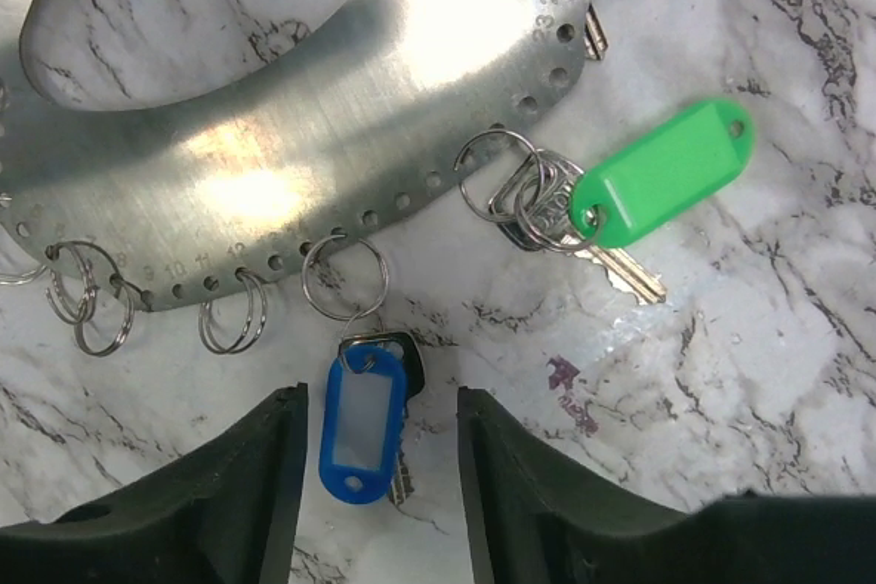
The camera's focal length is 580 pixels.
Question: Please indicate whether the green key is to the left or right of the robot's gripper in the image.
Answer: right

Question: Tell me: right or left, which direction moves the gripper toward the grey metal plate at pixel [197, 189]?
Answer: left

